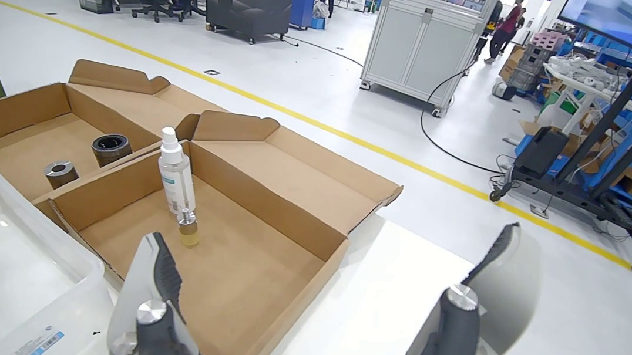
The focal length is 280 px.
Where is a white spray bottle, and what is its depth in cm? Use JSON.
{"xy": [174, 162], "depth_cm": 37.0}
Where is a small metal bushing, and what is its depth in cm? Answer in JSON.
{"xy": [111, 147], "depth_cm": 44.1}
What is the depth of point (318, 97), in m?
2.454
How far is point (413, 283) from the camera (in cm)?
42.2
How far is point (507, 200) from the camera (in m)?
1.783
